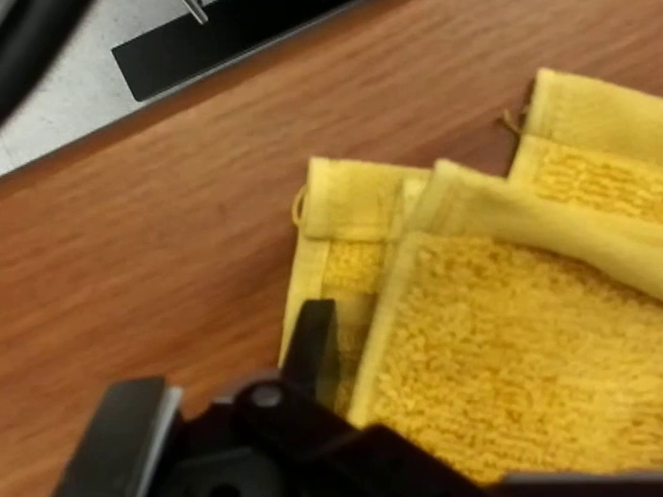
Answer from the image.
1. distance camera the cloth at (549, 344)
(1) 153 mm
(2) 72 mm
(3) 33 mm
(1)
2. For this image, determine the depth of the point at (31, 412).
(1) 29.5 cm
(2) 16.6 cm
(2)
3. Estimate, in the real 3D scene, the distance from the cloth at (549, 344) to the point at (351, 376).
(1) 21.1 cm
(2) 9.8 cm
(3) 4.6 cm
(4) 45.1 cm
(3)
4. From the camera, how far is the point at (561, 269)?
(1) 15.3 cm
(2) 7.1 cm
(1)
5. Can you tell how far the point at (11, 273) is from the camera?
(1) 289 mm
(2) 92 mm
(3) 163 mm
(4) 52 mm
(3)
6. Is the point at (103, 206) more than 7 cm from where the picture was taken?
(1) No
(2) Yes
(2)
